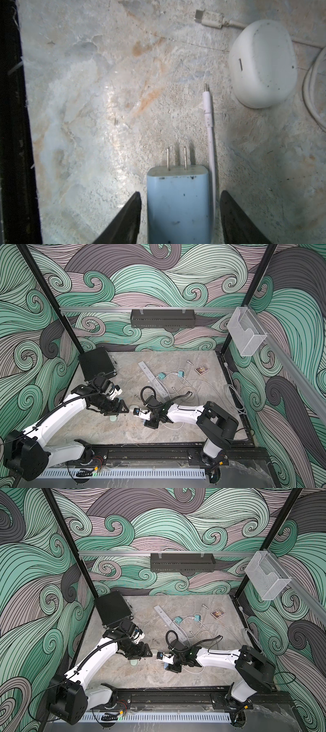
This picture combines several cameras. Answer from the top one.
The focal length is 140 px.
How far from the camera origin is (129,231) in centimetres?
8.2

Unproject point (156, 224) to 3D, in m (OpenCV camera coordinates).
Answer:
(-0.003, 0.062, 0.090)

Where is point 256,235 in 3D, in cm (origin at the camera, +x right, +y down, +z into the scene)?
(4.1, 4.6, 5.6)

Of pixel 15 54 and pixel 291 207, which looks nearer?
pixel 291 207

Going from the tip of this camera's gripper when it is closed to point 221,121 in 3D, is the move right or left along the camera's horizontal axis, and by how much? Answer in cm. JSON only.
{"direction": "right", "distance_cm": 4.1}

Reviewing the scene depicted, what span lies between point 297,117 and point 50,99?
220 mm

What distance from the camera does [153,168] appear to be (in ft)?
0.371

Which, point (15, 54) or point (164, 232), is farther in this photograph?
point (15, 54)

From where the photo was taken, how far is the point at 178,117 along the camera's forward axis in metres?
0.119

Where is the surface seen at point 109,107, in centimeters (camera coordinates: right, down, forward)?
(-4.5, -1.2, 12.4)

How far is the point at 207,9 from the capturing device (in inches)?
4.91

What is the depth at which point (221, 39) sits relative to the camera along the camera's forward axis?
0.122 metres

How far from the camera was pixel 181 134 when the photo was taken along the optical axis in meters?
0.118

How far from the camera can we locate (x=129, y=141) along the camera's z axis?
0.120m

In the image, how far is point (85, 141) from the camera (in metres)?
0.123

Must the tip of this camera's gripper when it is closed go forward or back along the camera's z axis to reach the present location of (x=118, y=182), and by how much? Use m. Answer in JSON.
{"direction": "forward", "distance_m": 0.023}

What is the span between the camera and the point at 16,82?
0.438 feet

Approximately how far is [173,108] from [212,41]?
69 mm

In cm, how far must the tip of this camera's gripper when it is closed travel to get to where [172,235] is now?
2.0

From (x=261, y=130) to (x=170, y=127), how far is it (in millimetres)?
81

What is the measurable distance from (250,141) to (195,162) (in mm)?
51

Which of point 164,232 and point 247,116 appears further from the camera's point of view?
point 247,116

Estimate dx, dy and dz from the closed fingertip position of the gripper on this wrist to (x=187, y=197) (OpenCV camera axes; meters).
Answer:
(0.005, -0.004, -0.006)

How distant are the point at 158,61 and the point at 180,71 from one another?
2.1cm

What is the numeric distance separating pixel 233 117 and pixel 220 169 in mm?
44
